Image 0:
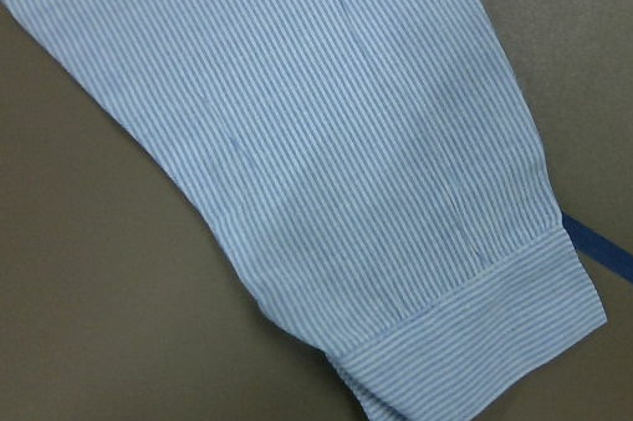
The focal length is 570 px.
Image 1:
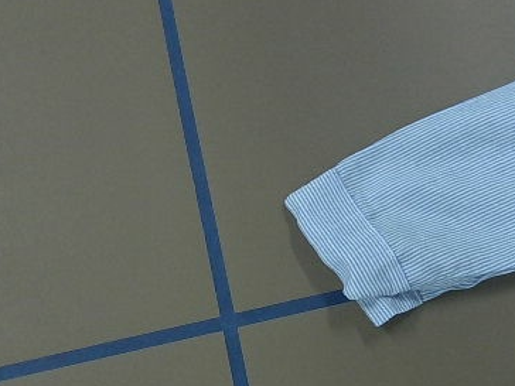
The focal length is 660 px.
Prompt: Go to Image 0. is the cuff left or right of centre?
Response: right

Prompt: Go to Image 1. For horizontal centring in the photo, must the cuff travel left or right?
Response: left

